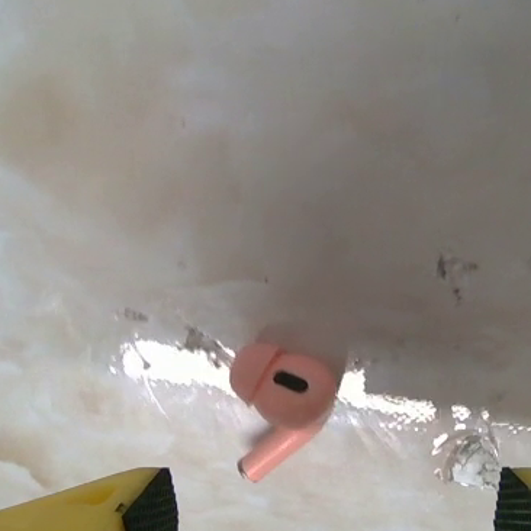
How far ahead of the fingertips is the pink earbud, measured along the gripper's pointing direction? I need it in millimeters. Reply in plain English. About 21 mm along the axis.
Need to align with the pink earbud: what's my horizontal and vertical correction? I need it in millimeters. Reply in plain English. Move 9 mm to the left and 6 mm up.
